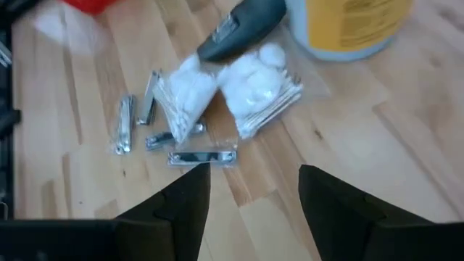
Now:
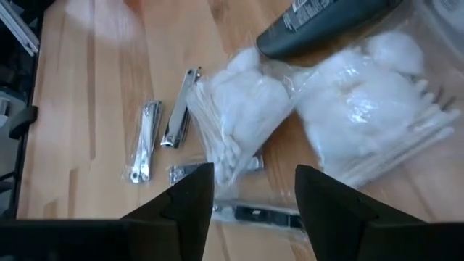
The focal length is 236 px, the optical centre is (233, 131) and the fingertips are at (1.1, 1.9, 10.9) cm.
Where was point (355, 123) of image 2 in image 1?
[251, 95]
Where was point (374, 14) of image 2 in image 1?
[261, 34]
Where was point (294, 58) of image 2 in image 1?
[222, 60]
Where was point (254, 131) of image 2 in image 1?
[196, 105]
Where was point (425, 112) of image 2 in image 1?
[286, 87]
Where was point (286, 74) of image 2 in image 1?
[216, 70]
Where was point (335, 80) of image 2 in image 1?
[241, 72]
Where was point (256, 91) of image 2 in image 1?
[195, 81]
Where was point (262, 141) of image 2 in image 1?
[201, 111]
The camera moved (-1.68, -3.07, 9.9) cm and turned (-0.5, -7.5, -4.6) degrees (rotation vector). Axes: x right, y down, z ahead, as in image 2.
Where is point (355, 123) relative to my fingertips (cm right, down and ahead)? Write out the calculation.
Match in image 1: (251, 95)
Lens distortion: small
Without the rotation = (251, 95) rotated by (0.5, 7.5, 4.6) degrees = (286, 95)
Shift in x = 286 − 355 = -69 px
Pixels from centre = 286 − 233 = 53 px
Depth = (focal length × move right − pixels from centre × move ahead) / shift = (236 × (-1.68) − 53 × 9.9) / (-69) = (-396.48 − 524.7) / (-69) = -921.18 / (-69) = 13.4 cm
Right of the camera = (x − centre x) × depth / focal length = (355 − 233) × 13.4 / 236 = 6.9 cm
Down from the camera = (y − centre y) × depth / focal length = (123 − 131) × 13.4 / 236 = -0.5 cm
From the fingertips = (right, down, depth) − fingertips = (6.9, -0.5, 13.4) − (1.1, 1.9, 10.9) = (5.8, -2.4, 2.5) cm
Would closing now pinch that exact spot? no
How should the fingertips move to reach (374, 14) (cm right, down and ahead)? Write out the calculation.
Match in image 1: (261, 34)
Lens distortion: small
Without the rotation = (261, 34) rotated by (0.5, 7.5, 4.6) degrees = (301, 33)
Shift in x = 301 − 374 = -73 px
Pixels from centre = 301 − 233 = 68 px
Depth = (focal length × move right − pixels from centre × move ahead) / shift = (236 × (-1.68) − 68 × 9.9) / (-73) = (-396.48 − 673.2) / (-73) = -1069.68 / (-73) = 14.7 cm
Right of the camera ≈ 8.9 cm
Down from the camera ≈ -7.4 cm
From the fingertips = (right, down, depth) − fingertips = (8.9, -7.4, 14.7) − (1.1, 1.9, 10.9) = (7.8, -9.3, 3.8) cm
Would closing now pinch that exact spot? no
